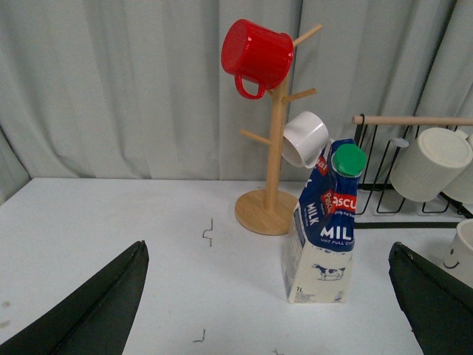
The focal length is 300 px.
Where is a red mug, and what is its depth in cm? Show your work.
Pixel: (256, 53)
Edge pixels: (242, 95), (266, 28)
Apparent size = √((266 - 242)² + (95 - 28)²) = 71 px
Actual size ≈ 8.2 cm
Distance from the camera = focal length × actual size / apparent size = 300 × 8.2 / 71 = 34.6 cm
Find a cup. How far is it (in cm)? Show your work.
Pixel: (306, 133)
Edge pixels: (290, 163), (316, 116)
Apparent size = √((316 - 290)² + (163 - 116)²) = 54 px
Actual size ≈ 8.9 cm
Distance from the camera = focal length × actual size / apparent size = 300 × 8.9 / 54 = 49.4 cm
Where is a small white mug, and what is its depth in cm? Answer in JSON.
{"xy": [457, 262], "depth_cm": 36.9}
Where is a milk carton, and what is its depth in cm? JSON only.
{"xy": [318, 254], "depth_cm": 31.1}
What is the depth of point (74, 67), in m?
0.463
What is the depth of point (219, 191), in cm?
59.9
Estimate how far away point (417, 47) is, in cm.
45.9
